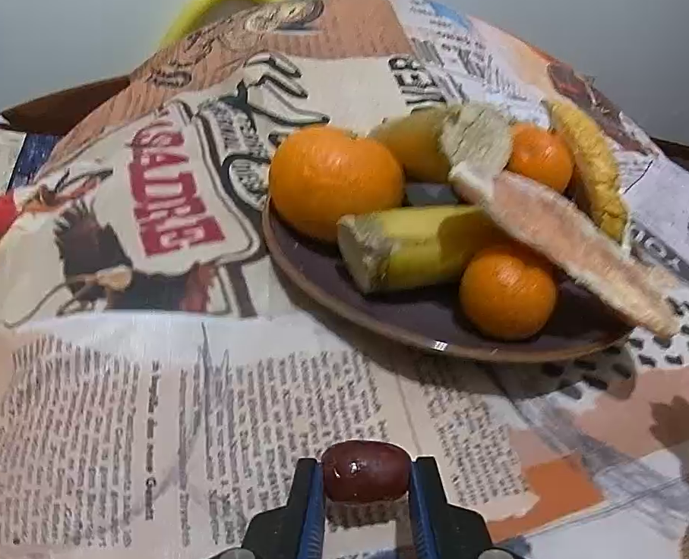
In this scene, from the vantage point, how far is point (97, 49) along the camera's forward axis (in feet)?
3.730

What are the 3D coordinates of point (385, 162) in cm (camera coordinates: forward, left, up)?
(20.5, -1.8, 5.3)

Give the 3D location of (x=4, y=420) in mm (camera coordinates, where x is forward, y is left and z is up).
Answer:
(132, 126, -45)

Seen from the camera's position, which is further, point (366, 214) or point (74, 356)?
point (366, 214)

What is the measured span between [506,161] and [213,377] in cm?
14.4

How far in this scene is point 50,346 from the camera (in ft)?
0.503

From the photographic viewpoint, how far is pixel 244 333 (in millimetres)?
176

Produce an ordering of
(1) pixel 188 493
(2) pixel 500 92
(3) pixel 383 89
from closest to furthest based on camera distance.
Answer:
1. (1) pixel 188 493
2. (3) pixel 383 89
3. (2) pixel 500 92

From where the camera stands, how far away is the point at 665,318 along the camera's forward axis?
141mm

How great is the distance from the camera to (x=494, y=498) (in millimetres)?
136

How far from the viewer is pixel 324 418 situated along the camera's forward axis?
0.153 m

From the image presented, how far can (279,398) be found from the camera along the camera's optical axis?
0.156 m

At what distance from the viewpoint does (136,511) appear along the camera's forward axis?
4.64 inches

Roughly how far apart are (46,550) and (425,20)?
618 mm

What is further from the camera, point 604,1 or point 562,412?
point 604,1

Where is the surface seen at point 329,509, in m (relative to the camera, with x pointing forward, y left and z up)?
(0.129, 0.005, -0.069)

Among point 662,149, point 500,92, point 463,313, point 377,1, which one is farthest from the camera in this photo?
point 662,149

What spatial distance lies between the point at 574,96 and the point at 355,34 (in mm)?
276

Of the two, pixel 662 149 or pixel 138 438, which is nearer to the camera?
pixel 138 438

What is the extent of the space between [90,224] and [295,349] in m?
0.128

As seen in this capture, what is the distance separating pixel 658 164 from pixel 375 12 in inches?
14.21

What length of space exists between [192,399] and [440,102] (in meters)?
0.332

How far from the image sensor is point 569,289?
20.5 centimetres
